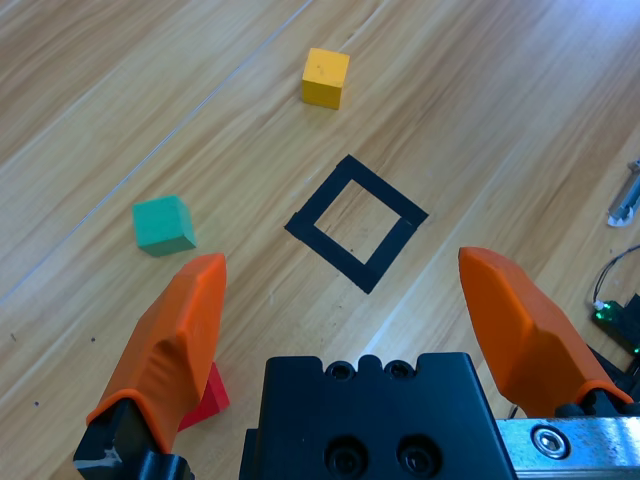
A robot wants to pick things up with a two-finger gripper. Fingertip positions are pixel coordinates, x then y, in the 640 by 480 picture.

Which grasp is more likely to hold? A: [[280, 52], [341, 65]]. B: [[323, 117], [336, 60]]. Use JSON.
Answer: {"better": "B", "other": "slips"}

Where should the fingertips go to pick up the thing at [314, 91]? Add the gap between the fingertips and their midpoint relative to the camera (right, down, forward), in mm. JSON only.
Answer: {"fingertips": [[295, 80], [353, 92]], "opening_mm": 62, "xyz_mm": [6, -164, 412]}

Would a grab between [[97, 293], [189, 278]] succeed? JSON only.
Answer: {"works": false, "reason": "misses"}

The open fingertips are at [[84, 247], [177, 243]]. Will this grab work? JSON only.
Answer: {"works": false, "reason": "finger_hits_object"}

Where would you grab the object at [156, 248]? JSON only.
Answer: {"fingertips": [[166, 191], [172, 272]]}

